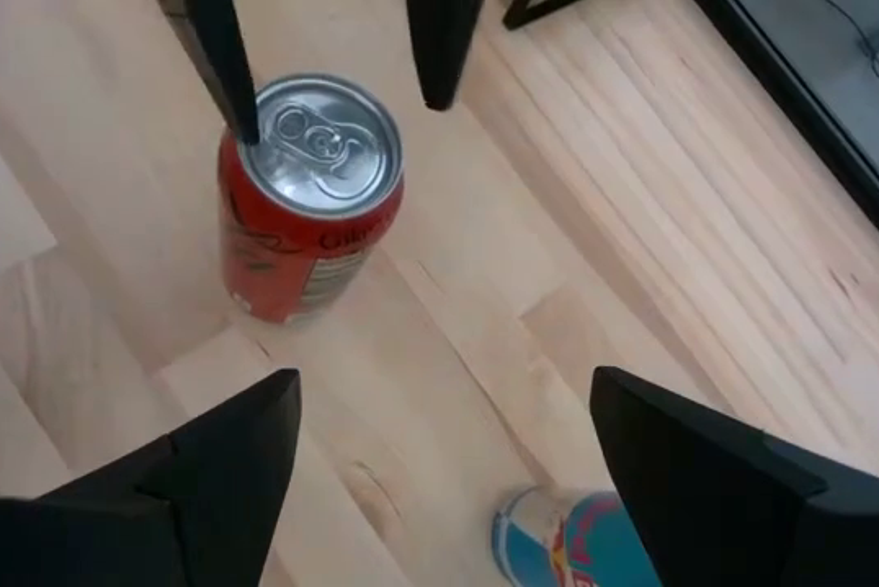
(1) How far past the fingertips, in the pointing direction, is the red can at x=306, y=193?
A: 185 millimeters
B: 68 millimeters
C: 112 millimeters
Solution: B
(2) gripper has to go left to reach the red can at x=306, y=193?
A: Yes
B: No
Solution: A
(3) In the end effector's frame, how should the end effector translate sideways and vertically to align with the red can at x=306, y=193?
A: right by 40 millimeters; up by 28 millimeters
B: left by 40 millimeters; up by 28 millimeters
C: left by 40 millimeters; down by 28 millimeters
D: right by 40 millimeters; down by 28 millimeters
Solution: B
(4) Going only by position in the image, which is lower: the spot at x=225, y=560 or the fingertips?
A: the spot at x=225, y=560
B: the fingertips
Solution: A
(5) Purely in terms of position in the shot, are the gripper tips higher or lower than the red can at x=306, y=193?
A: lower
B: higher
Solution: A
